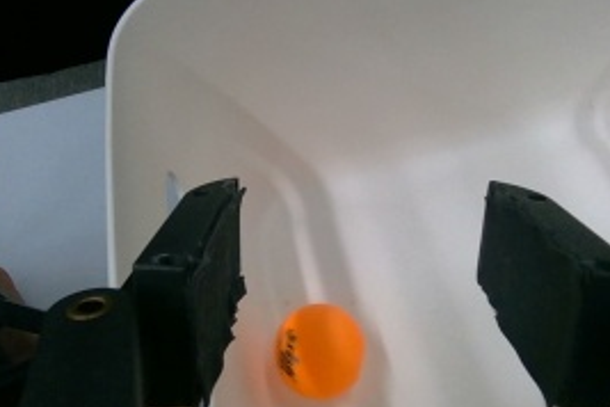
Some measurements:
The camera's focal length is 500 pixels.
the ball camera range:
223 mm
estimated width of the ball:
41 mm
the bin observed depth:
235 mm
